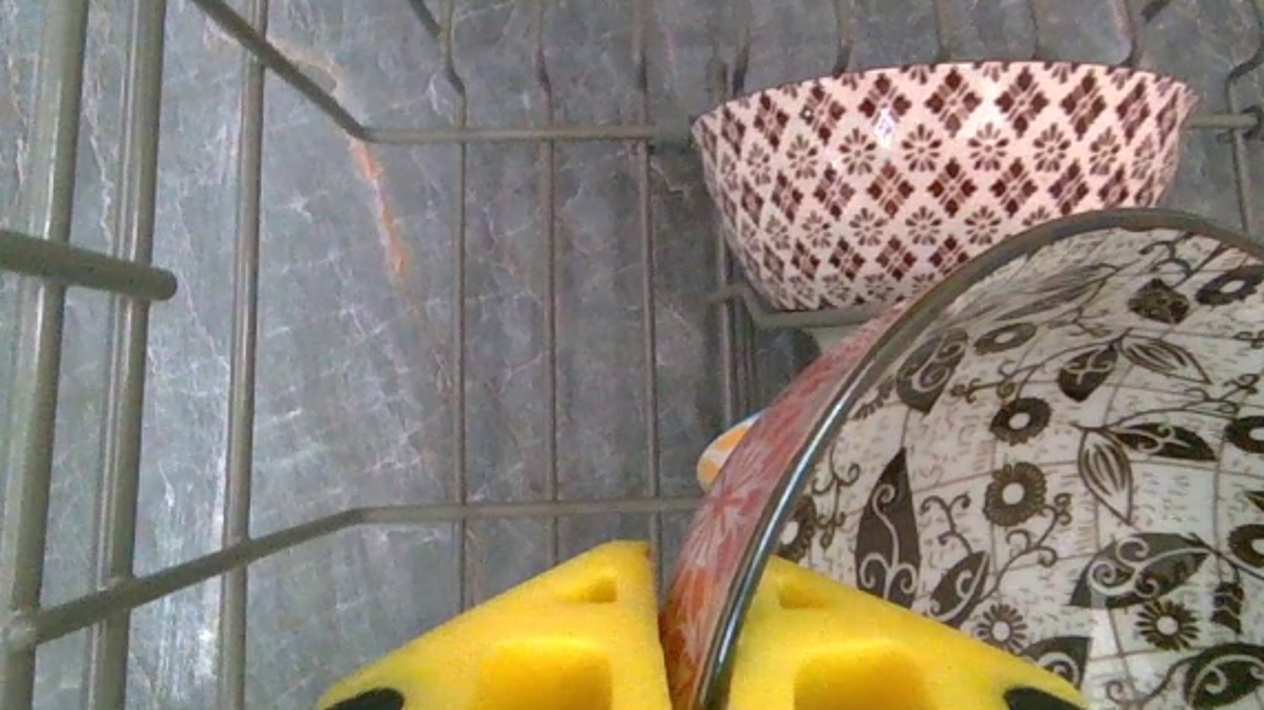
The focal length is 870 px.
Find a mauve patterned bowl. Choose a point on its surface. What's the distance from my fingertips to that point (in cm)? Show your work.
Where the fingertips would meet: at (703, 594), depth: about 9.3 cm
Mauve patterned bowl: at (855, 186), depth: about 17.2 cm
Forward = object depth - fingertip depth = 17.2 - 9.3 = 7.9 cm
Right of the fingertips: about 3.1 cm
Down from the fingertips: about -5.2 cm
Distance = sqrt(forward^2 + right^2 + down^2) = sqrt(7.9^2 + 3.1^2 + (-5.2)^2) = 10.0 cm
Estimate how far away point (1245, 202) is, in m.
0.301
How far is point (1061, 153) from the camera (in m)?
0.165
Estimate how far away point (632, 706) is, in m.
0.062
